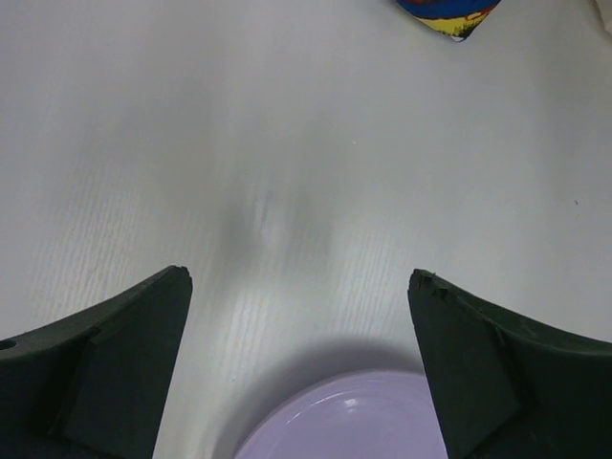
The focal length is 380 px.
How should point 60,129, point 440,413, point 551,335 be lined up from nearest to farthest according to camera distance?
point 551,335 < point 440,413 < point 60,129

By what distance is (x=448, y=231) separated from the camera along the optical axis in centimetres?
26.1

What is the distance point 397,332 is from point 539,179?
0.154 meters

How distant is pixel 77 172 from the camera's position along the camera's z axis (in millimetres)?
206

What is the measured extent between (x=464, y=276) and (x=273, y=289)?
137 mm

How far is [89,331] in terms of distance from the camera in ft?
0.273

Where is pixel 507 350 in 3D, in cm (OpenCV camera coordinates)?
(4.2, 2.5, 7.8)

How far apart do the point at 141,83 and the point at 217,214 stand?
0.276 feet

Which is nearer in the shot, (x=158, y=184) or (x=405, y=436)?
(x=158, y=184)

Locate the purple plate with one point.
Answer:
(354, 421)

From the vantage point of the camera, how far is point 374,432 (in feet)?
0.845

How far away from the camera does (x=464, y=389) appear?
0.324 ft

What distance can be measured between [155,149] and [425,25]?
18.7 cm

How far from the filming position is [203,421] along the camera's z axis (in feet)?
0.775

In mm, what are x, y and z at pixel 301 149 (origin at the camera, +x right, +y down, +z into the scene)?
(-3, -51, 232)

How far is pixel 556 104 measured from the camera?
27.0 cm

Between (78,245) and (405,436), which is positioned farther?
(405,436)

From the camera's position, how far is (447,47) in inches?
9.70
